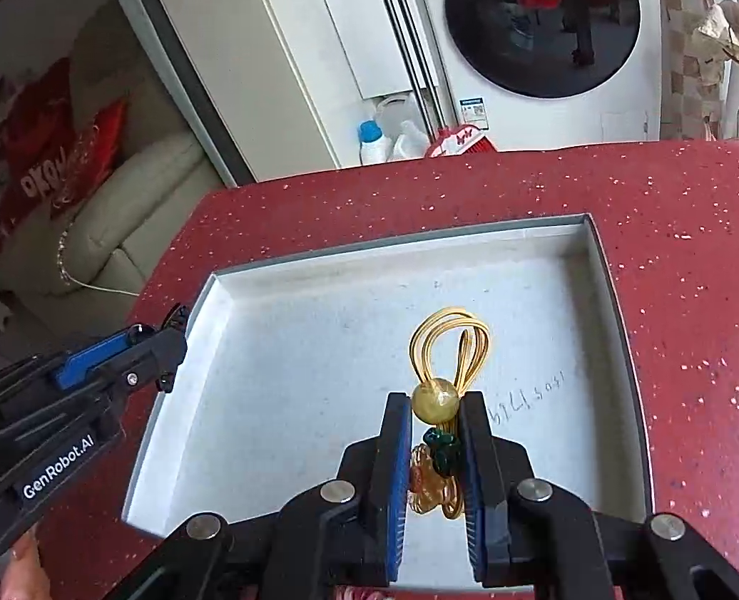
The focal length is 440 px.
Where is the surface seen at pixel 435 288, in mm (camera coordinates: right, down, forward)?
(44, -8, 293)

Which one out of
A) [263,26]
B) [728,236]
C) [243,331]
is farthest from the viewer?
[263,26]

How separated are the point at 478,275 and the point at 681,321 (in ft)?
0.449

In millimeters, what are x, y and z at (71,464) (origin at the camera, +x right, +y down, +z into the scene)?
(-96, 51, 108)

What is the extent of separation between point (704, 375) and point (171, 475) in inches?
13.46

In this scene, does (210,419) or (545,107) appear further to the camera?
(545,107)

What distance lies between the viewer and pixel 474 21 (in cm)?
91.7

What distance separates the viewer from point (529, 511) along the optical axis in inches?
2.63

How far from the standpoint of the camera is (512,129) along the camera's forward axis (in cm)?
114.4

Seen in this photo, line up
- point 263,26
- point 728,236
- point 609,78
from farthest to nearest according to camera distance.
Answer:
1. point 609,78
2. point 263,26
3. point 728,236

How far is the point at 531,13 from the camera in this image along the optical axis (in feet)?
2.794

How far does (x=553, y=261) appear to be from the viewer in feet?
0.893

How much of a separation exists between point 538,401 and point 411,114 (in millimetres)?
1140

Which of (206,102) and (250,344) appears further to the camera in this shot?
(206,102)

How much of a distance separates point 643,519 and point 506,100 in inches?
46.04

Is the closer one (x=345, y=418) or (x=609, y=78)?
(x=345, y=418)

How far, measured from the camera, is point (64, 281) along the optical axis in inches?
38.45

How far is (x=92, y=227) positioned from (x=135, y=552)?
845mm

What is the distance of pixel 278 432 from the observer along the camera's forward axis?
26.4 cm

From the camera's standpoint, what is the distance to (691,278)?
0.225 metres

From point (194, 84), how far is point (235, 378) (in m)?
0.949

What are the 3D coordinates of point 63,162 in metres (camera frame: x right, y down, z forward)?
(-1.186, -0.508, 1.317)

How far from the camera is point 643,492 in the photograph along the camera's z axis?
143mm
